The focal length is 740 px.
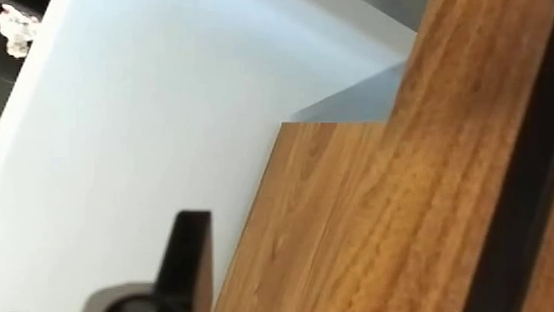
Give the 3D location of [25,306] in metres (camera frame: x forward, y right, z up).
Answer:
(0.870, -0.295, -0.177)

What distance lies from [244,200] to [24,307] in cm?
29.6

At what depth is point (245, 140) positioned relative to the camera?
0.970m

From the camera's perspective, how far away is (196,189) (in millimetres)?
944

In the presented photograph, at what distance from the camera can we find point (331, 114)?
0.996m

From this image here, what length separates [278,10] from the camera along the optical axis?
0.998 m

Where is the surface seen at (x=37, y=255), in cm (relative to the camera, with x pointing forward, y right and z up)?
(87.6, -28.4, -11.8)

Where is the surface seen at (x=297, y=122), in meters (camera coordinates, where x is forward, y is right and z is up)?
(0.936, 0.025, 0.042)

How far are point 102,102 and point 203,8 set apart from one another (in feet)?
0.586

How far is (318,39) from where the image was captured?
102.0cm

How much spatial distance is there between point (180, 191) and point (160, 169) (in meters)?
0.038

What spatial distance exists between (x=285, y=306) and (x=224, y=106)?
0.289m

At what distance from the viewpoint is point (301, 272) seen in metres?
0.796

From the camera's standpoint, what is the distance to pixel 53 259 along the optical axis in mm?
882

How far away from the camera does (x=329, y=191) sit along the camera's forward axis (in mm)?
812

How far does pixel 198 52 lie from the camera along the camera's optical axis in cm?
95.2
